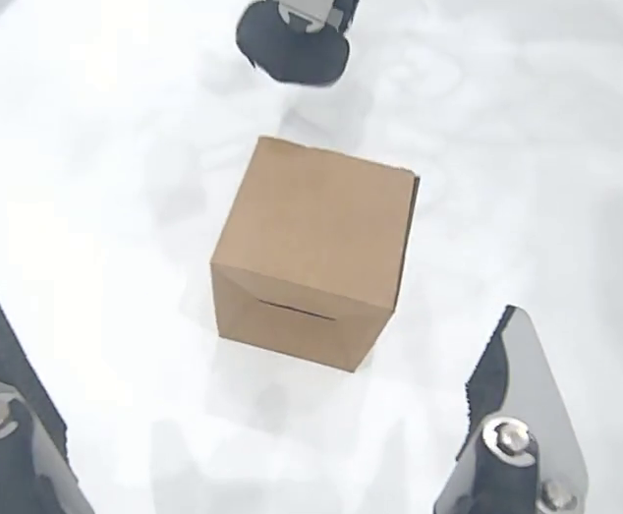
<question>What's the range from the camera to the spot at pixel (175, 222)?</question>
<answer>~0.304m</answer>
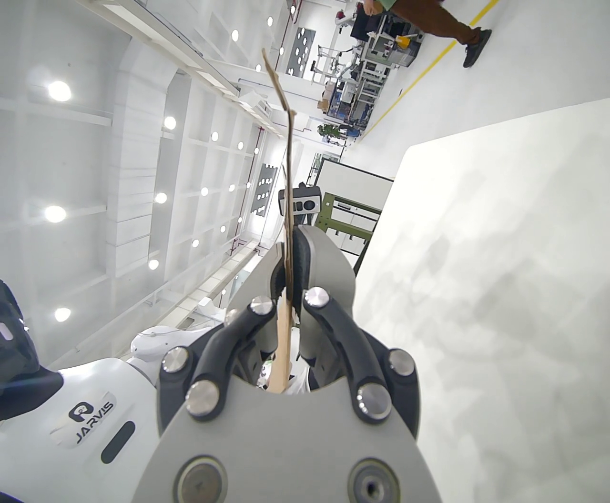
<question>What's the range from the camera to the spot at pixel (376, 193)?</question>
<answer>~1.594m</answer>
